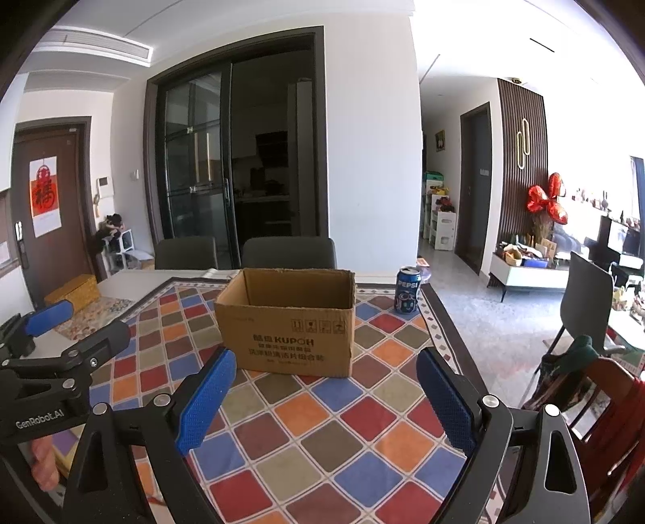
- depth diff point column 512, row 224 - point column 189, row 266: 0.994 metres
- depth diff point column 138, row 175 - point column 393, row 278: 0.742 metres
- depth diff point column 310, row 121 - point column 303, row 399: 1.086 metres
- point column 292, row 483 depth: 0.237 metres
